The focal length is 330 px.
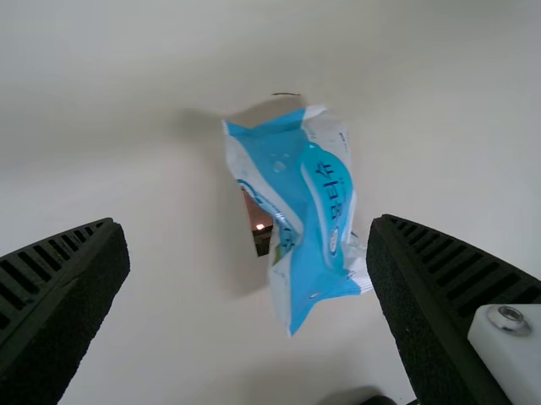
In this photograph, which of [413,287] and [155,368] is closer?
[413,287]

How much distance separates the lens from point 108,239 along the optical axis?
0.103 metres

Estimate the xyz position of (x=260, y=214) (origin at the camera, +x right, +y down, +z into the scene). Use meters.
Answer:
(-0.007, 0.013, 0.248)

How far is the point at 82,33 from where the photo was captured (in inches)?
8.51

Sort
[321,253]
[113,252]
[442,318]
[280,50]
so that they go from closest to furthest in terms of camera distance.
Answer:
[442,318] < [113,252] < [321,253] < [280,50]

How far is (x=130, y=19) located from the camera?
0.225m

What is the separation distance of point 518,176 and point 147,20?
0.368 m

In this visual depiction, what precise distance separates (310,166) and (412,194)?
0.476ft

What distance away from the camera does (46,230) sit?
208mm

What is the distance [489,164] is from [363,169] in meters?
0.142

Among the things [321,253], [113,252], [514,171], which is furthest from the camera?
[514,171]

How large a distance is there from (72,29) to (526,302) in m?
0.270

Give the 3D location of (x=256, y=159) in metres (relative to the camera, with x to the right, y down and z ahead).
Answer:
(-0.008, -0.022, 0.187)

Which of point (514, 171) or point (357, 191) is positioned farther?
point (514, 171)

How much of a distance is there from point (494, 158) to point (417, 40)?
13.9cm

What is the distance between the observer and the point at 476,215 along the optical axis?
0.313 m

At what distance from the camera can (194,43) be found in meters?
0.238

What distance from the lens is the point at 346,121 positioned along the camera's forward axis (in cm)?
27.3

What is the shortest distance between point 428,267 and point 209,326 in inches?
7.40

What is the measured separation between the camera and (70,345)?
80 mm

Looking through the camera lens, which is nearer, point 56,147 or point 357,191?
point 56,147

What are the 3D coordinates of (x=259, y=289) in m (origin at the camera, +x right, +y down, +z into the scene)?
(-0.009, 0.070, 0.248)

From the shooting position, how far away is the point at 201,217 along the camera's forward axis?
0.237 m
